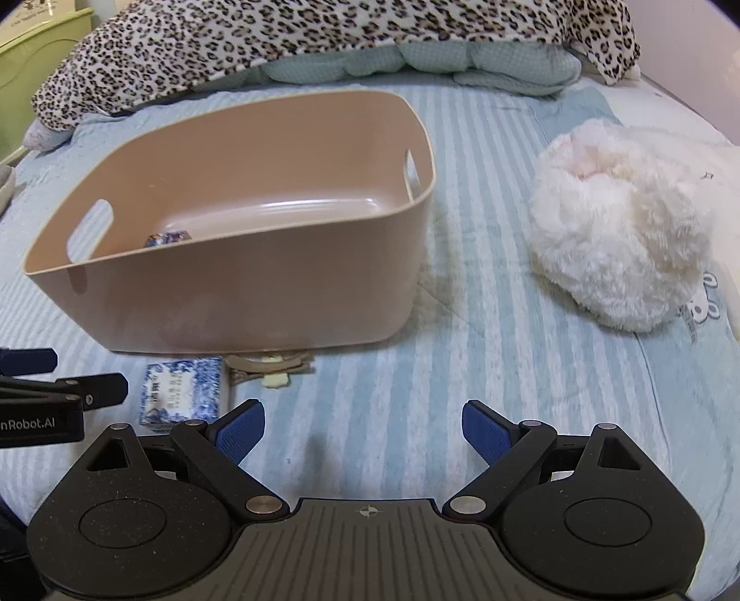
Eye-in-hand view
Input: how far is it the point at (259, 182) to the point at (191, 434)
Use cm. No need to be exact. Don't use digits.
Output: thirty centimetres
Input: How far do you reckon the point at (277, 284) is from the point at (504, 260)? Use cm. No need to be exact. Don't use digits.
Output: twenty centimetres
Input: Is the point at (105, 247) located more distant from the camera compared to the point at (384, 465)? (Y/N)
Output: Y
Input: depth from camera for the point at (277, 284)
Use cm. No need to be exact. Don't use digits.
Output: seventeen centimetres
Input: Tell me the distance between the point at (357, 246) and the point at (105, 247). Use cm. No need to be exact. Don't use digits.
Output: twenty-seven centimetres
Input: what is distance of the point at (191, 434) to the camera
Use cm. No need to be exact. Don't use digits.
Output: eight centimetres
Input: camera to the point at (357, 246) distance pls
Use cm. No need to be exact. Don't use digits.
Output: fifteen centimetres
Input: camera to the point at (259, 182) distance pls
Use cm. No need to be exact. Don't use digits.
Output: thirty-two centimetres
